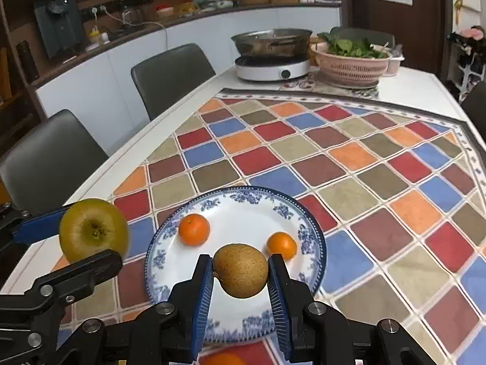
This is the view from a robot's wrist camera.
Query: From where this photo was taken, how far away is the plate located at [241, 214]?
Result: About 333mm.
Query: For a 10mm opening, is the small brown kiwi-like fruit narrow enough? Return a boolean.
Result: False
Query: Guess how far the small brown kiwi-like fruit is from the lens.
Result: Its depth is about 106mm.
